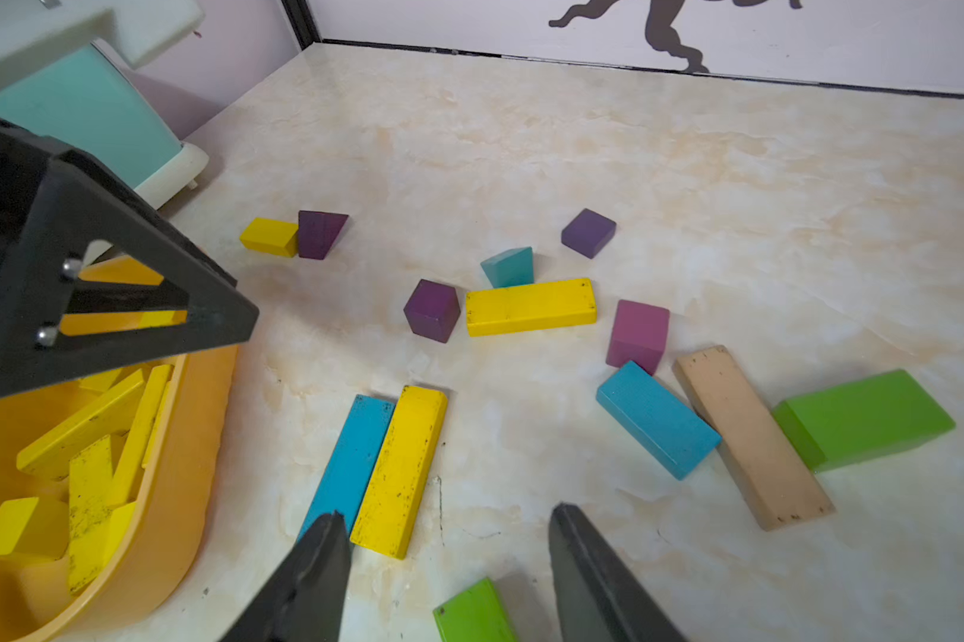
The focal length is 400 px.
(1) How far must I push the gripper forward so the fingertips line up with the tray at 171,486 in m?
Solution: approximately 0.091 m
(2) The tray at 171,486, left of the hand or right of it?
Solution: left
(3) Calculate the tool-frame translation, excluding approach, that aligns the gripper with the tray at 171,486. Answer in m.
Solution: 0.154 m to the left and 0.094 m down
